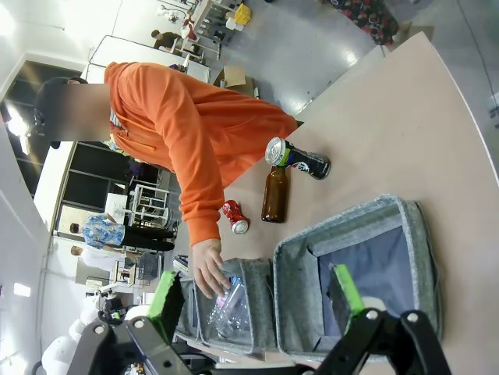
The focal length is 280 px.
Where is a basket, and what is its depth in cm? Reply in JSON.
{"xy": [148, 262], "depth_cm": 249.0}
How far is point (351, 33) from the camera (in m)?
1.860
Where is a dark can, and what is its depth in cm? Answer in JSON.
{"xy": [281, 154], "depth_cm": 51.8}
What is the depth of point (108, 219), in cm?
442.1
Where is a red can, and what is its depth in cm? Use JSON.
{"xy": [239, 223], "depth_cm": 81.3}
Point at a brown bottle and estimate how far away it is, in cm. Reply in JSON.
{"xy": [276, 183], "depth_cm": 67.4}
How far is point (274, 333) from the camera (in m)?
0.567
